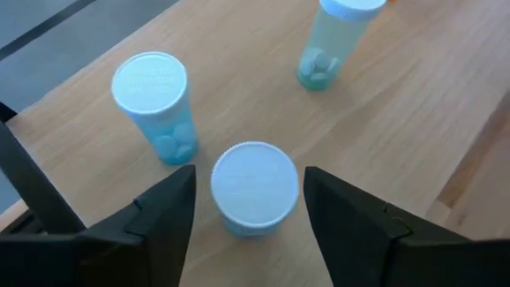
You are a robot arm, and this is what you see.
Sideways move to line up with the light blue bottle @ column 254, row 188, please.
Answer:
left: 3 mm
